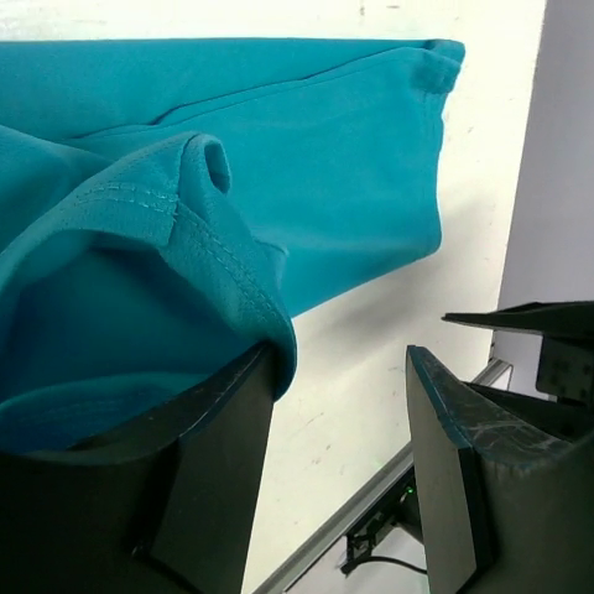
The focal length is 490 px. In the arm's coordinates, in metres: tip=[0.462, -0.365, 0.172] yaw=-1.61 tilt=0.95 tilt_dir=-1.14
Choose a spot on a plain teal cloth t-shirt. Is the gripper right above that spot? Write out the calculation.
Plain teal cloth t-shirt: pixel (177, 194)
Spot straight below the gripper: (115, 245)
Error right in the picture ≈ -0.018 m, ignoring height (the point only appears right of the landing spot because of the viewpoint)
Error up in the picture ≈ 0.046 m
Picture right, in the arm's axes = (cos(yaw), sin(yaw)) = (cos(-1.61), sin(-1.61)) = (-0.039, -0.999)
Picture up, in the arm's axes = (-sin(yaw), cos(yaw)) = (0.999, -0.039)
Move = error right × picture right + error up × picture up = -0.018 × (-0.039, -0.999) + 0.046 × (0.999, -0.039) = (0.047, 0.016) m
Goal = tip + move = (0.462, -0.365) + (0.047, 0.016) = (0.509, -0.349) m
Length of the move = √(0.047² + 0.016²) = 0.050 m
Lined up (within 0.02 m)? 0.050 ≥ 0.02, so no
